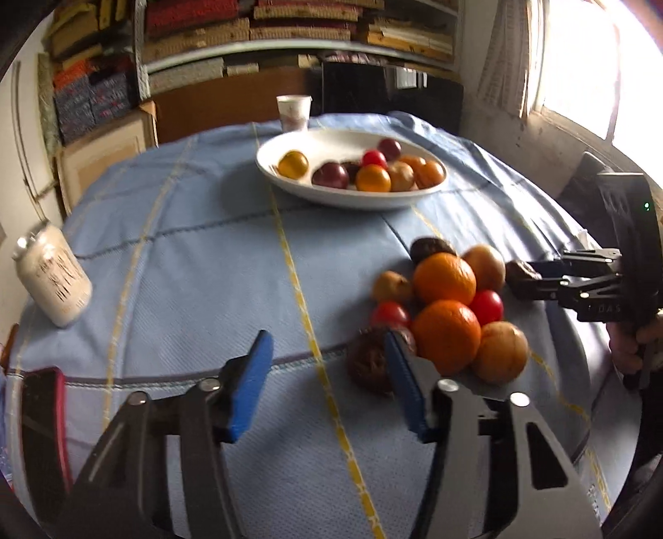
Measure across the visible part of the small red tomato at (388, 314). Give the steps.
Actual span ≈ 2.3 cm
Endpoints: (371, 314), (408, 314)
Apparent span = 408 - 371 = 37 px
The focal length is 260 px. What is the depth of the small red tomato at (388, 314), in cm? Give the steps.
Depth = focal length × actual span / apparent span = 260 × 2.3 / 37 = 16.2 cm
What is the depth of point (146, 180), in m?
0.338
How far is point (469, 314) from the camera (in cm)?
13.3
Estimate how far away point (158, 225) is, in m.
0.246
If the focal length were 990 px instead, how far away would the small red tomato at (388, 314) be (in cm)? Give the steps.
Depth = focal length × actual span / apparent span = 990 × 2.3 / 37 = 61.5 cm
